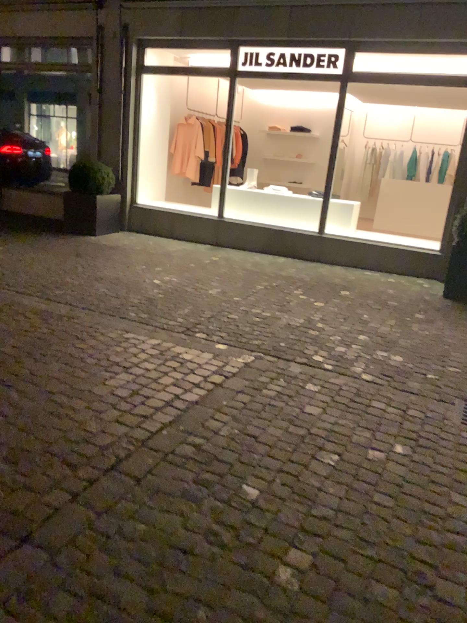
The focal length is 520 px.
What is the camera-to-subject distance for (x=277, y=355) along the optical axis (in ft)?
12.3

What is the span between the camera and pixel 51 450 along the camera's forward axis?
7.73ft

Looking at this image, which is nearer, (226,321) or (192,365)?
(192,365)

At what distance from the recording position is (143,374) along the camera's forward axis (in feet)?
10.5

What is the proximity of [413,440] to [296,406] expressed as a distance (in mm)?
651

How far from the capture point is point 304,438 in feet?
8.70

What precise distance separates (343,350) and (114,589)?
266 cm

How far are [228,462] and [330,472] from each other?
0.47 meters

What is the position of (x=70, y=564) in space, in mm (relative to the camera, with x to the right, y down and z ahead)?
(-539, 863, 1729)

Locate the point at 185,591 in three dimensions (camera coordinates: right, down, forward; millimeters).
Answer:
(-153, 920, 1671)

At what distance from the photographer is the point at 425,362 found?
152 inches

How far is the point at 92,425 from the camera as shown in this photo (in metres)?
2.58

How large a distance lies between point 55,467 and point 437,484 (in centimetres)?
170

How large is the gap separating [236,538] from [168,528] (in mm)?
255

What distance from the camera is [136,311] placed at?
4438 millimetres

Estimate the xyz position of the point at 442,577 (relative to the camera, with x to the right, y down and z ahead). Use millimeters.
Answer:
(726, 940, 1799)

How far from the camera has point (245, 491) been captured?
7.16 ft

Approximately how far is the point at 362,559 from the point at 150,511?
2.63ft

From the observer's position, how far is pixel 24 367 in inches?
125
